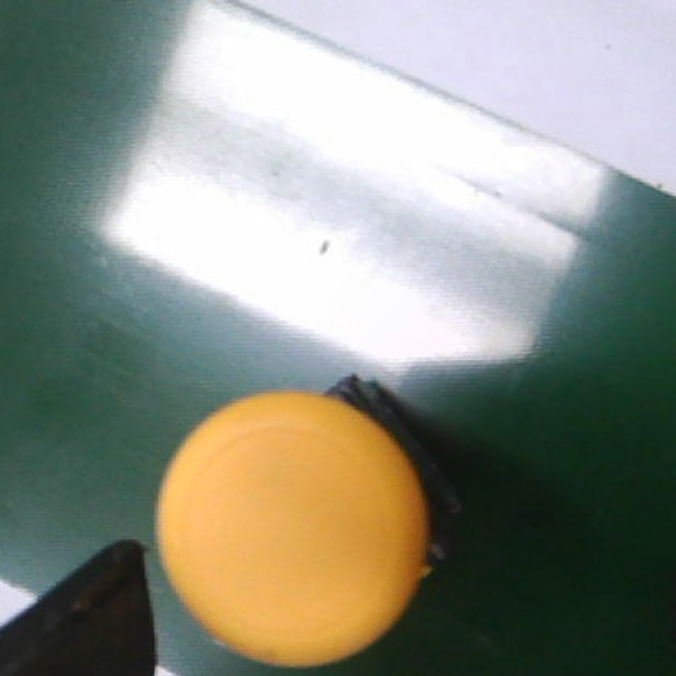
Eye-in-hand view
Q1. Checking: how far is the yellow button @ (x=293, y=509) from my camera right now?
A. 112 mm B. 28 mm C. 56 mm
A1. A

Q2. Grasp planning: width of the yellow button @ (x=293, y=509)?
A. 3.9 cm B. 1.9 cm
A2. A

